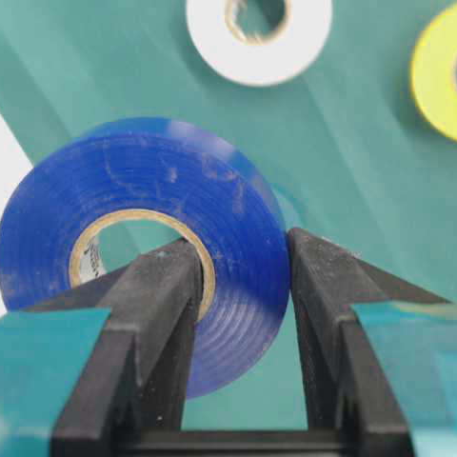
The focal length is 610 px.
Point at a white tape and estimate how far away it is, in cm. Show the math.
Pixel: (246, 61)
Edges: (194, 43), (324, 43)
Apparent size = 324 − 194 = 130 px
Real size ≈ 7.0 cm
Depth = focal length × real size / apparent size = 610 × 7.0 / 130 = 32.8 cm
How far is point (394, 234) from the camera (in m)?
0.353
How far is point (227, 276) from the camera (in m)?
0.141
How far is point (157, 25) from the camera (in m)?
0.347
